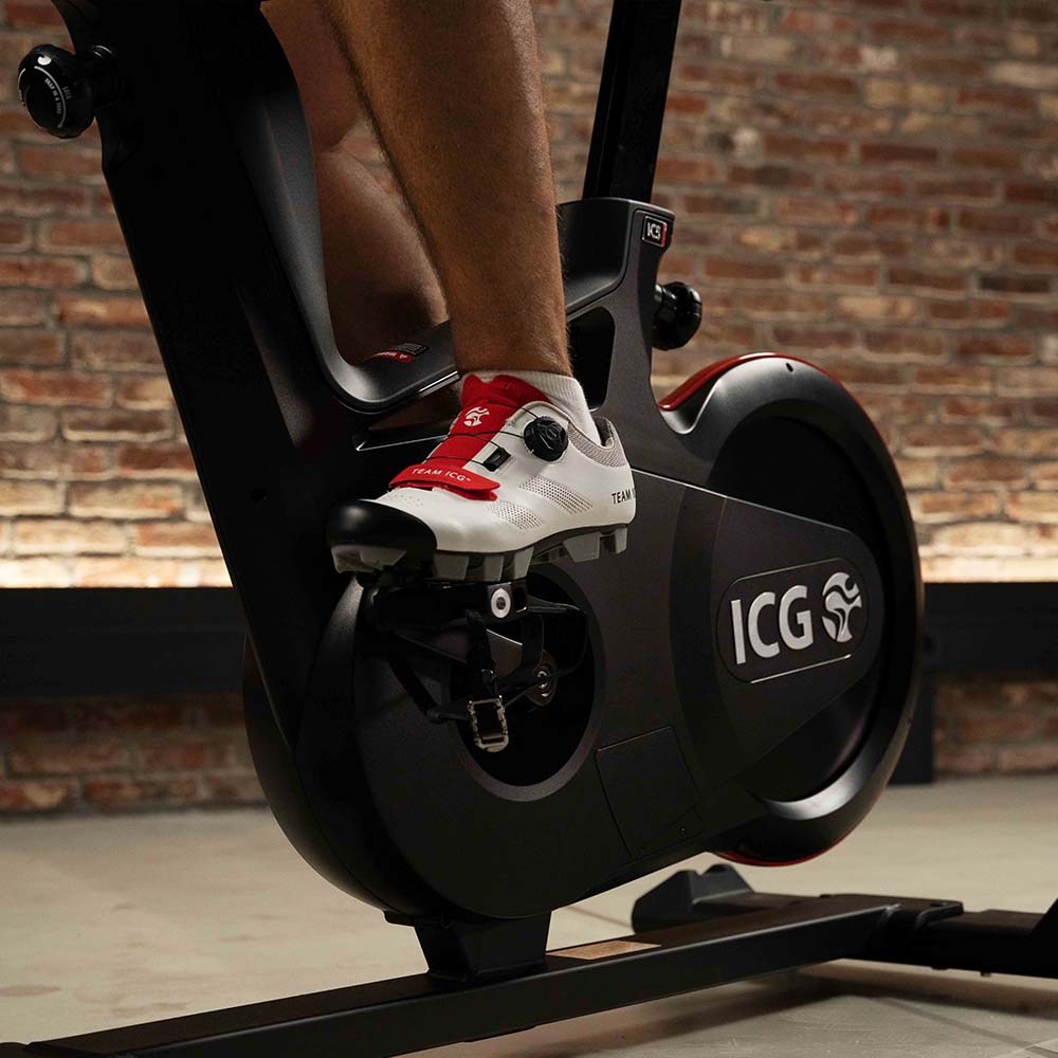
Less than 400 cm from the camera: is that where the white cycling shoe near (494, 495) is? Yes.
